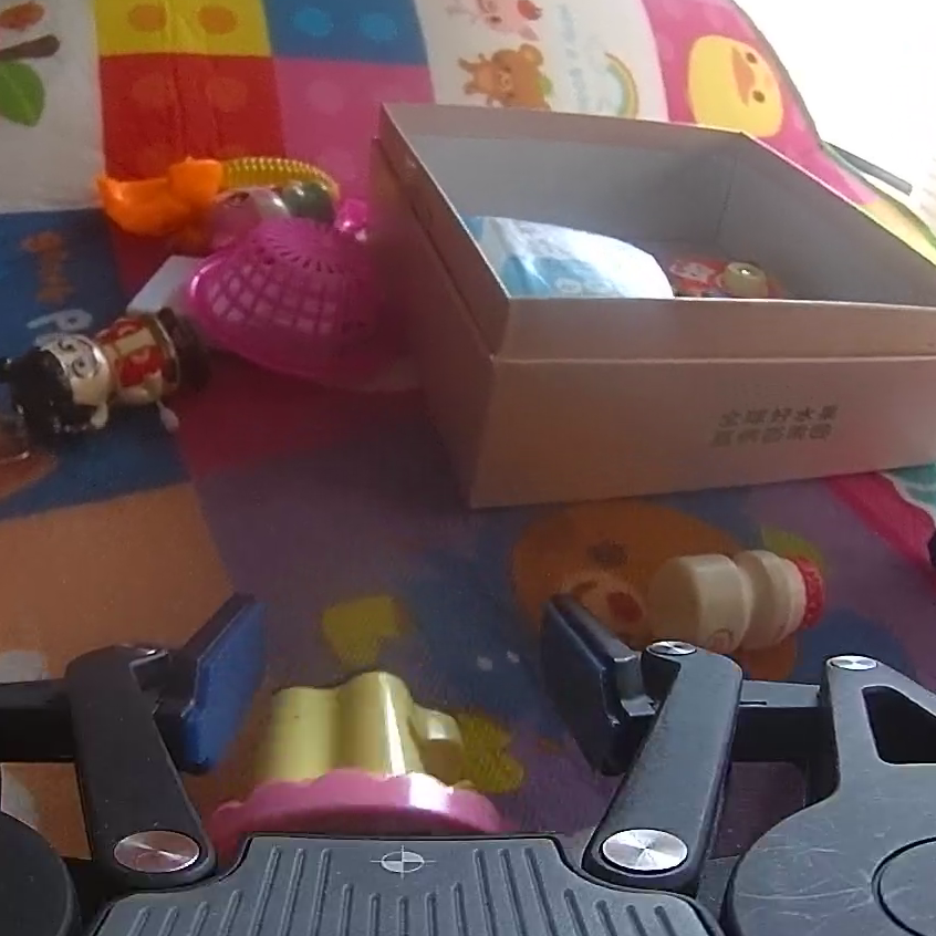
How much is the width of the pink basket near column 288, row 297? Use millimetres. Around 68 millimetres, I'd say.
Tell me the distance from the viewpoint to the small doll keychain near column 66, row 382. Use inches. Roughly 9.2 inches.
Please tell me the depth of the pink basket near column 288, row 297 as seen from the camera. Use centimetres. Estimated at 27.6 centimetres.
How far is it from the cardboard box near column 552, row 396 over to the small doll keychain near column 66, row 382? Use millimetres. roughly 142 millimetres
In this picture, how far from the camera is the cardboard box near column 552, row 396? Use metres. About 0.220 metres.
